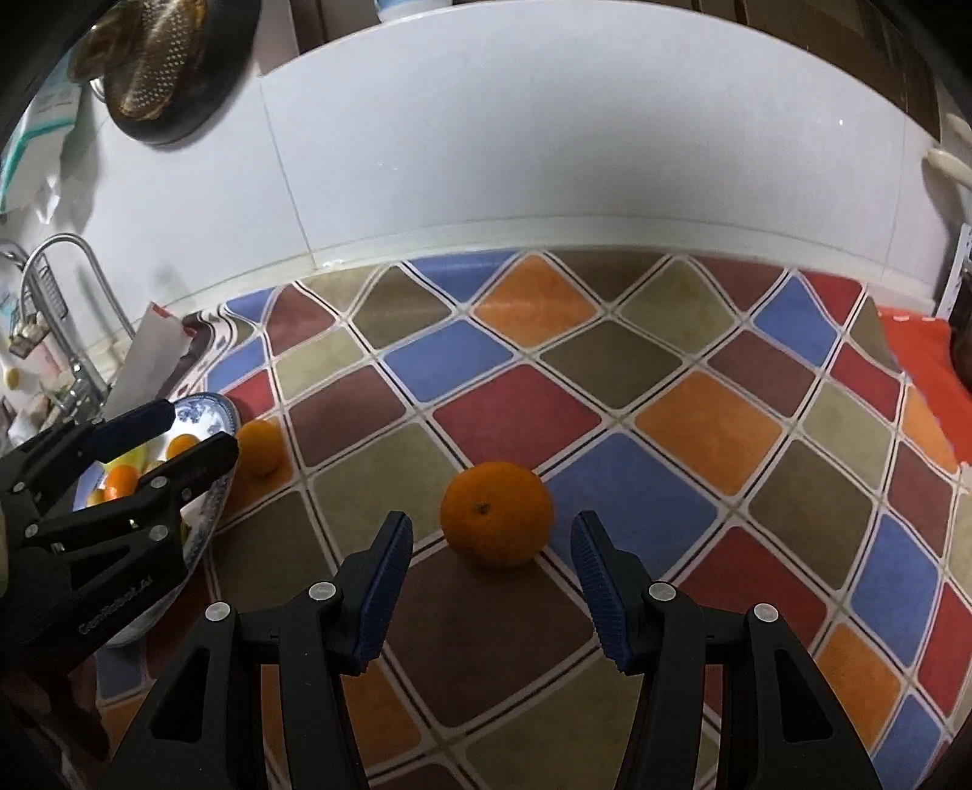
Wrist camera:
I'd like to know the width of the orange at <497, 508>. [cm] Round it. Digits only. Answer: 4
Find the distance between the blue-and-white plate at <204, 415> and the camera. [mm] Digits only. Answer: 233
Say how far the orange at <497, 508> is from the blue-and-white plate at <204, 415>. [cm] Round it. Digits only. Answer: 26
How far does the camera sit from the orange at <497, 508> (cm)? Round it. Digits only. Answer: 12
